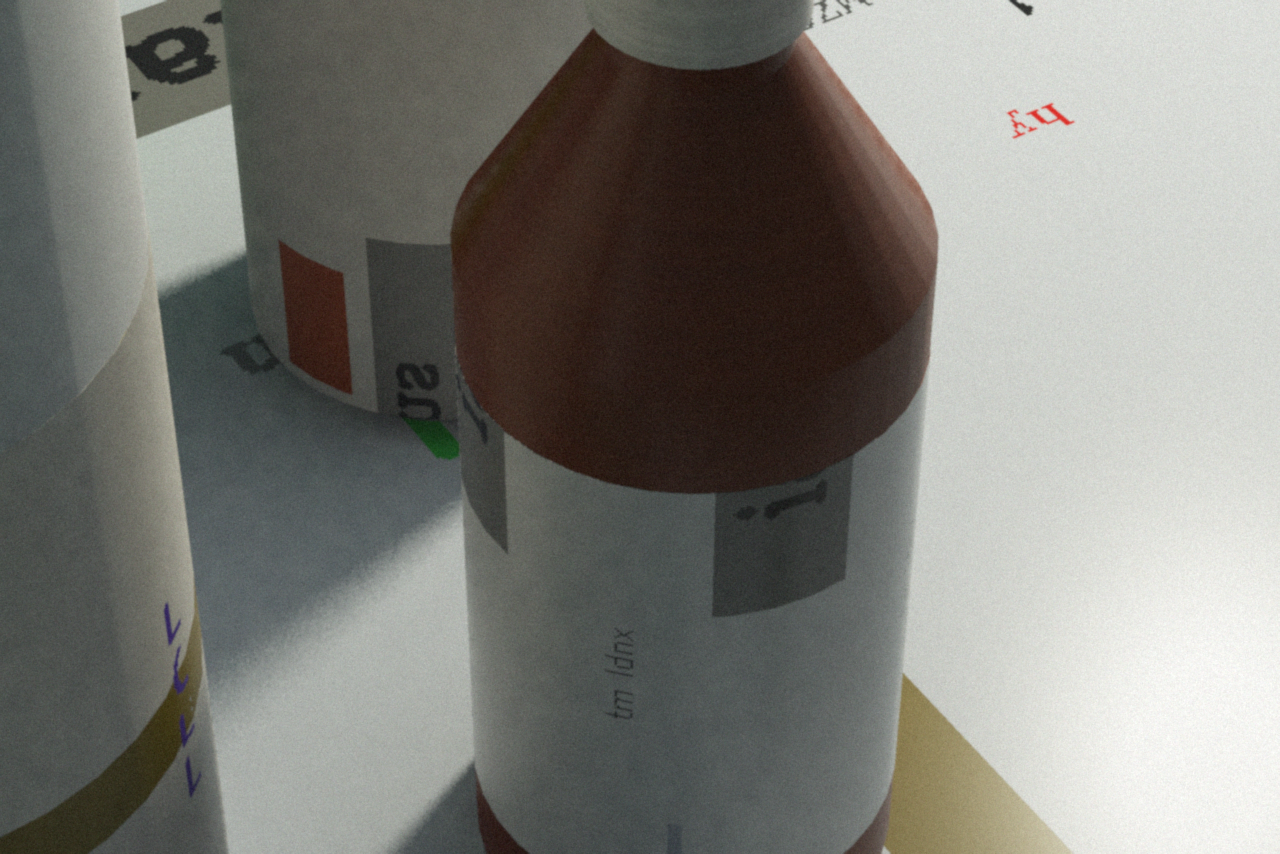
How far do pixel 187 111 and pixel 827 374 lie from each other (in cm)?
27.1

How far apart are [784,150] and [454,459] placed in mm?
182

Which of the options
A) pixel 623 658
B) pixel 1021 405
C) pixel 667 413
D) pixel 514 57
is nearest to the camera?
pixel 667 413

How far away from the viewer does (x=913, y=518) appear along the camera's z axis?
1.556ft

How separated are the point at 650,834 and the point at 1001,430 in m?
0.142

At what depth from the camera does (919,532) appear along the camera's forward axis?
22.69 inches

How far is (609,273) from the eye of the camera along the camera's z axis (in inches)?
16.64

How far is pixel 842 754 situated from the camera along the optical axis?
0.486 metres

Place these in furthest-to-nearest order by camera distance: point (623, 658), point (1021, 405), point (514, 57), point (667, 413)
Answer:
point (1021, 405) > point (514, 57) > point (623, 658) > point (667, 413)

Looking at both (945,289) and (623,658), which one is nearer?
(623,658)

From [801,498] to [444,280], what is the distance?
14.1cm

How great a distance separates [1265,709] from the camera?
54.6 centimetres

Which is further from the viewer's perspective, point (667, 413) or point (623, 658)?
point (623, 658)

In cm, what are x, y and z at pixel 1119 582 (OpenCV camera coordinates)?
(8.4, 2.7, 56.7)

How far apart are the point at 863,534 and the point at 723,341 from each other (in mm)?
47

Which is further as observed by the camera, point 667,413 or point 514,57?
point 514,57

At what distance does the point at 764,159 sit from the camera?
0.419 m

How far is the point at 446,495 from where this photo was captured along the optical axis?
0.583 meters

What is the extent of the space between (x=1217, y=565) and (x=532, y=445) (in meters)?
0.176

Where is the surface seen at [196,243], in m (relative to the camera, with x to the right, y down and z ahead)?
(-0.087, -0.036, 0.634)

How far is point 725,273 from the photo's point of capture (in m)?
0.421

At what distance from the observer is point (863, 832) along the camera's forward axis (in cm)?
50.7

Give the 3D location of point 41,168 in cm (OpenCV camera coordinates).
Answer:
(-6.5, -2.8, 35.0)
